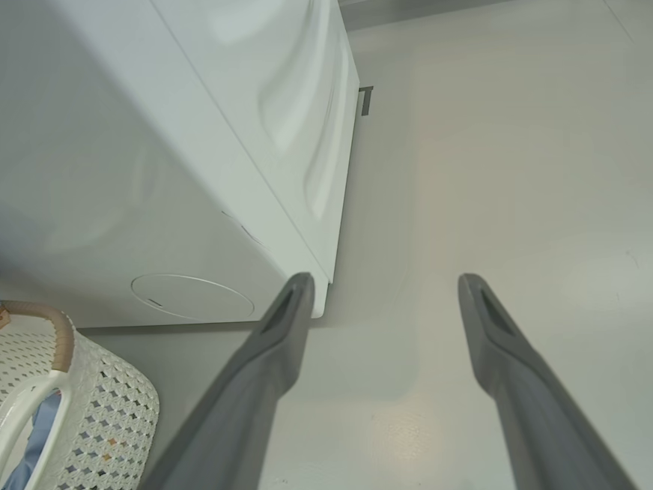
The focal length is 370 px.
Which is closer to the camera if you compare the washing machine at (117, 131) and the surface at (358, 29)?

washing machine at (117, 131)

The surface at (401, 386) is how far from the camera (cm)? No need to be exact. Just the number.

35

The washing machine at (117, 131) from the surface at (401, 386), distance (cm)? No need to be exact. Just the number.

31

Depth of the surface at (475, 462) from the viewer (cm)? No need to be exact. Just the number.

29

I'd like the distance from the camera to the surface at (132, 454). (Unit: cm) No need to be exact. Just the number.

36

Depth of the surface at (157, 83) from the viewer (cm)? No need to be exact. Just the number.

21

